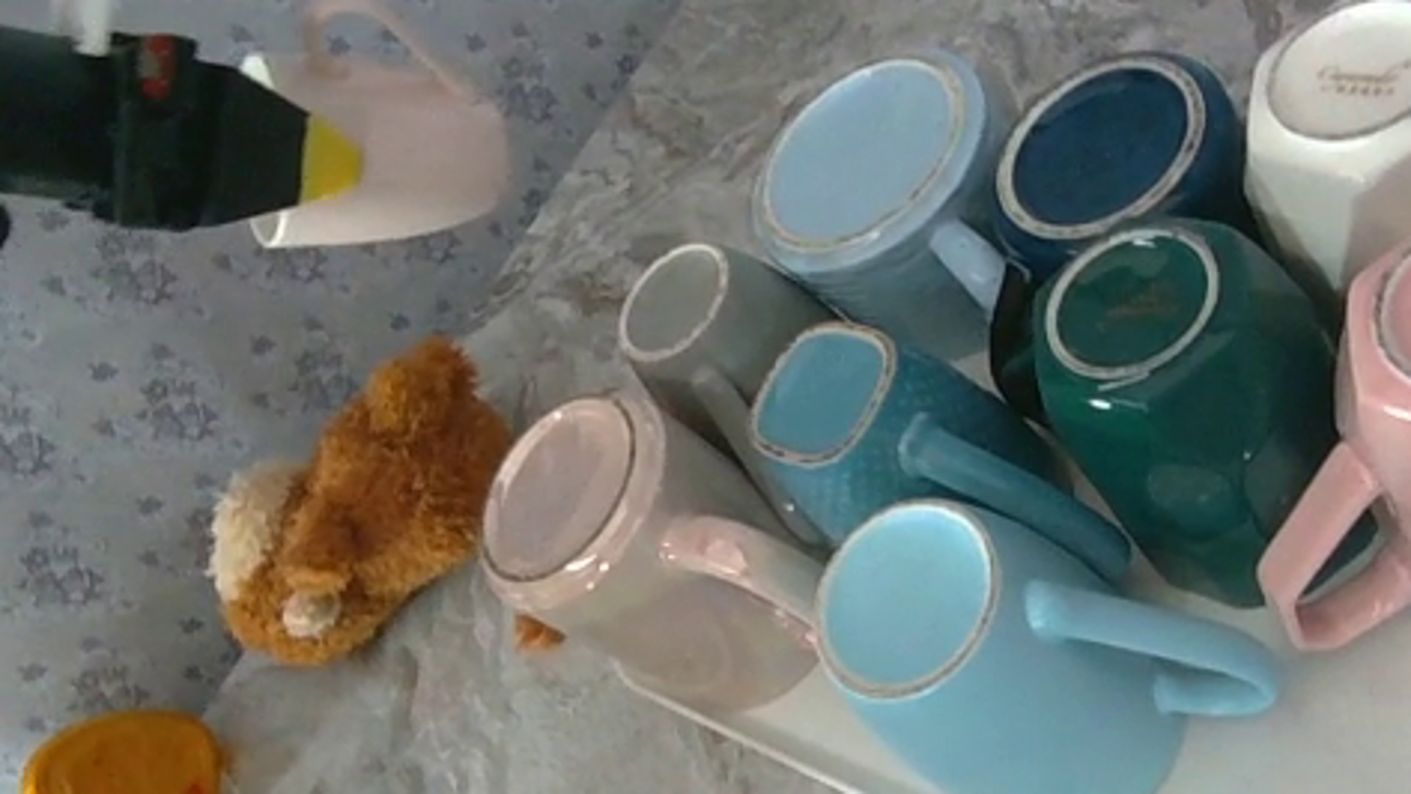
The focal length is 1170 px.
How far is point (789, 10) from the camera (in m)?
0.69
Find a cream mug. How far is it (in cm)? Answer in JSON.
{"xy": [630, 541], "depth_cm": 37.5}
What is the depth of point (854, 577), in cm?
32.4
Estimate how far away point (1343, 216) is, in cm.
29.6
